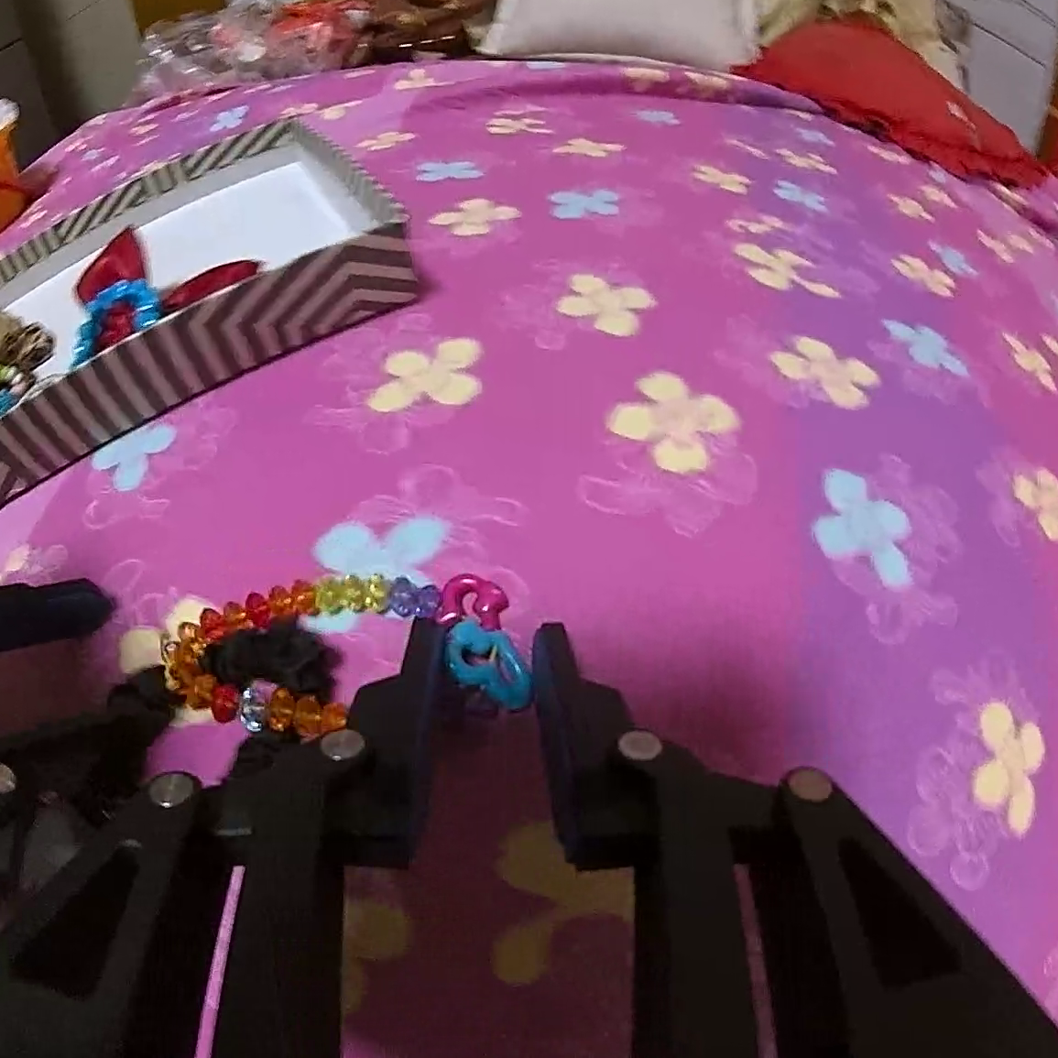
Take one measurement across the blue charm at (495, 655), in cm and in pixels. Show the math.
Actual span ~ 1.3 cm
Endpoints: (477, 689), (506, 635)
Span in the image = sqrt((506 - 477)**2 + (689 - 635)**2) = 61 px
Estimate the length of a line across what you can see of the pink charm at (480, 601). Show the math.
Actual span ~ 1.7 cm
Endpoints: (441, 599), (509, 604)
Span in the image = sqrt((509 - 441)**2 + (604 - 599)**2) = 68 px
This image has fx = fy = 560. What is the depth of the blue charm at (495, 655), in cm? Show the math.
Depth = focal length * actual span / span in the image = 560 * 1.3 / 61 = 11.9 cm
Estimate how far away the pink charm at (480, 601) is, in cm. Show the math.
Depth = focal length * actual span / span in the image = 560 * 1.7 / 68 = 14.0 cm
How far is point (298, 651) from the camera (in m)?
0.128
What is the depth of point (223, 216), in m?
0.291
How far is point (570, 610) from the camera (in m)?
0.137
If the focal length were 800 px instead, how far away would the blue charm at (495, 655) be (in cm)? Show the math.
Depth = focal length * actual span / span in the image = 800 * 1.3 / 61 = 17.0 cm
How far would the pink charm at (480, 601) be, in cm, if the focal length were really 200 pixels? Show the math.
Depth = focal length * actual span / span in the image = 200 * 1.7 / 68 = 5.0 cm
